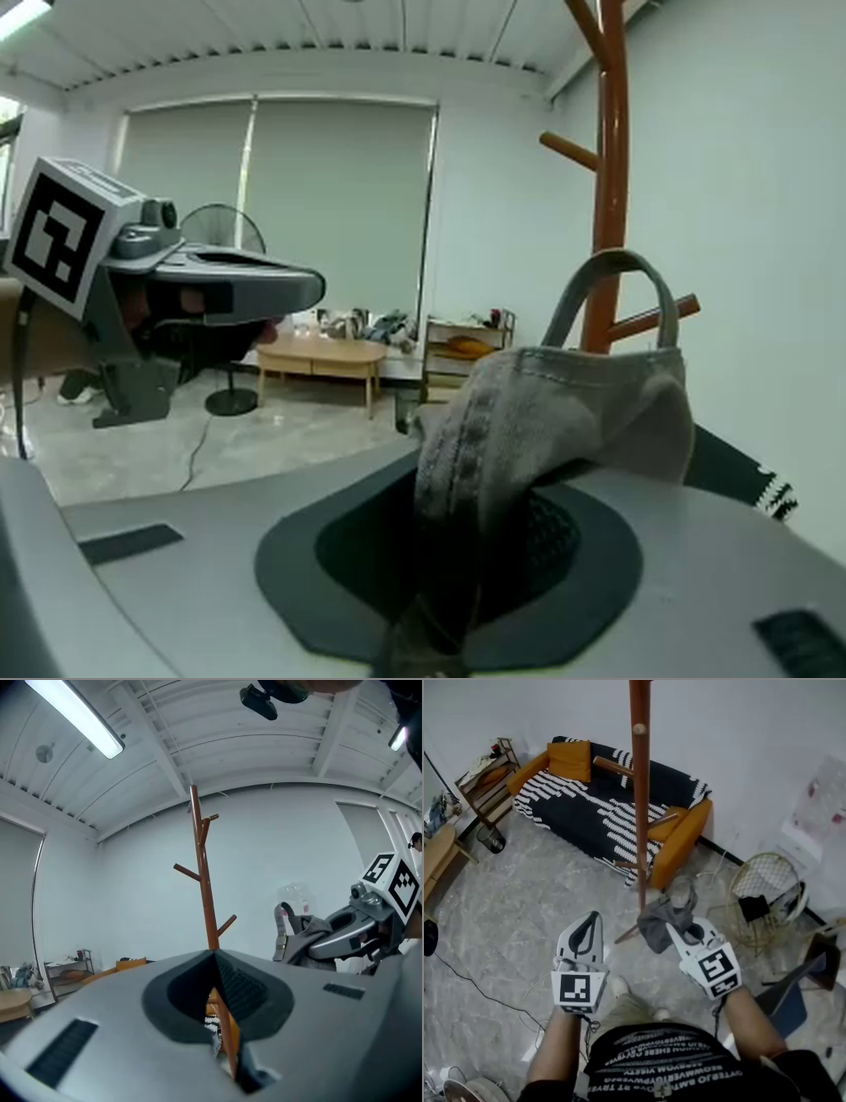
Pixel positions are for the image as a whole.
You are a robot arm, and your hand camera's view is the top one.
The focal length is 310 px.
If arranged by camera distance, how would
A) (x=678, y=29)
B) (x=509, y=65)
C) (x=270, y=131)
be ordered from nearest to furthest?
(x=678, y=29) → (x=509, y=65) → (x=270, y=131)

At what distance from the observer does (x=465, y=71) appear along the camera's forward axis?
1932 millimetres

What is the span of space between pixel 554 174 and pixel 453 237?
103.4cm

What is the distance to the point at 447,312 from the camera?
2.673 m

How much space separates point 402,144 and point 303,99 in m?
1.028

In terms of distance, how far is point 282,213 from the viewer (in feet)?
8.331

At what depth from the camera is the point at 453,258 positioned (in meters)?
2.553

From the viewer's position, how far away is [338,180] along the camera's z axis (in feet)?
8.076

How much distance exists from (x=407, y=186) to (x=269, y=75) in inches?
62.90

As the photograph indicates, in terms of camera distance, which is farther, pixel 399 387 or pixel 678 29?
pixel 399 387

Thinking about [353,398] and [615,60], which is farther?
[353,398]

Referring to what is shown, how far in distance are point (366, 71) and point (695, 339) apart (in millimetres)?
2845

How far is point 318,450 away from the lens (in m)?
1.855

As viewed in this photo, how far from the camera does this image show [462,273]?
2.580 m

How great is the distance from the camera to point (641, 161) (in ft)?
3.947

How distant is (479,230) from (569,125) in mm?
1164

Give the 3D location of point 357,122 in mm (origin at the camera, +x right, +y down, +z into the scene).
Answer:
(-631, -1843, 2312)

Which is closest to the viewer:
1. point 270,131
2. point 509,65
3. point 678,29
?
point 678,29

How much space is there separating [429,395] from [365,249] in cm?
132.3

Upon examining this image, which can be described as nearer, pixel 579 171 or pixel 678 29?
pixel 678 29

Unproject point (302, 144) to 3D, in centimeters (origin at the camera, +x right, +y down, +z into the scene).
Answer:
(-112.6, -164.9, 237.0)

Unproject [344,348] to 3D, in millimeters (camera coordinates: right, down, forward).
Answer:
(-591, 84, 2384)

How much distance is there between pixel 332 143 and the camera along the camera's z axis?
7.764ft
